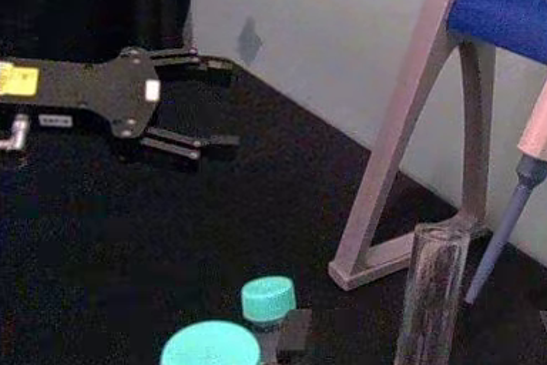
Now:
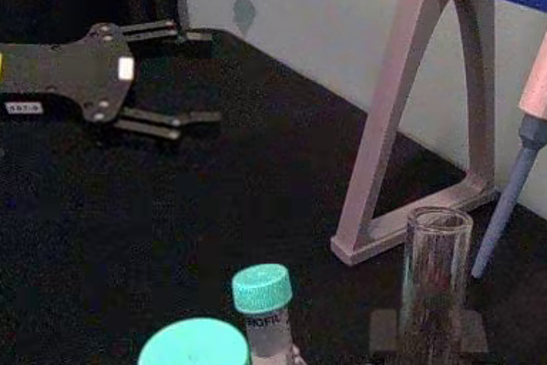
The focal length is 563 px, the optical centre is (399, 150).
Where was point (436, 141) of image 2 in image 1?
[432, 179]
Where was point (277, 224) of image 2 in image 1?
[276, 247]
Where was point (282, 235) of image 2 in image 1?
[282, 258]
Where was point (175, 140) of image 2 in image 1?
[195, 160]
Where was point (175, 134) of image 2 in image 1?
[196, 154]
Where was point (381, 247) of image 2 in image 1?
[377, 273]
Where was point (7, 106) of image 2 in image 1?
[40, 118]
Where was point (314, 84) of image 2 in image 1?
[314, 117]
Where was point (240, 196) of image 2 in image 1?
[241, 218]
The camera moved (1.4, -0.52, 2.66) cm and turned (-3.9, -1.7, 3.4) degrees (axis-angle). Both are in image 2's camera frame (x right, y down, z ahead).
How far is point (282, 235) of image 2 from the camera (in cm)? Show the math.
Match in image 1: (282, 258)
Lens distortion: small
With the camera's turn undone = (282, 258) rotated by (3.9, 1.7, -3.4) degrees = (306, 224)
Shift in x = 306 - 282 = 24 px
Pixels from centre = 306 - 399 = -93 px
Depth = (focal length * move right - pixels from centre * move ahead) / shift = (563 * 1.4 - (-93) * 2.66) / 24 = (788.2 - (-247.38)) / 24 = 1035.58 / 24 = 43.1 cm
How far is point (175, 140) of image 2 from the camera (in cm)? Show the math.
Match in image 1: (195, 160)
Lens distortion: small
With the camera's turn undone = (195, 160) rotated by (3.9, 1.7, -3.4) degrees = (213, 133)
Shift in x = 213 - 175 = 38 px
Pixels from centre = 213 - 399 = -186 px
Depth = (focal length * move right - pixels from centre * move ahead) / shift = (563 * 1.4 - (-186) * 2.66) / 38 = (788.2 - (-494.76)) / 38 = 1282.96 / 38 = 33.8 cm
